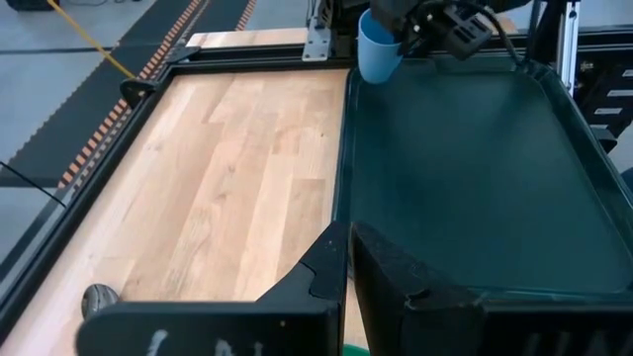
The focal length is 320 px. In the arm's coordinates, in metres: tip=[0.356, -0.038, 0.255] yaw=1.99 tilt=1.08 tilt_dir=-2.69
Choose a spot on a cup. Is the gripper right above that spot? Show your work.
Cup: pixel (377, 48)
Where the gripper would land: below the image
Offset right in the image ≈ 0.065 m
Offset up in the image ≈ 0.395 m
Image right, in the arm's axes = (cos(yaw), sin(yaw)) = (cos(1.99), sin(1.99)) = (-0.407, 0.913)
Image up, in the arm's axes = (-sin(yaw), cos(yaw)) = (-0.913, -0.407)
Move = offset right * image right + offset up * image up = 0.065 * (-0.407, 0.913) + 0.395 * (-0.913, -0.407) = (-0.387, -0.101) m
New position = tip + move = (0.356, -0.038) + (-0.387, -0.101) = (-0.031, -0.139) m
Length of the move = sqrt((-0.387)^2 + (-0.101)^2) = 0.400 m
Lined up (within 0.02 m)? 0.400 >= 0.02, so no
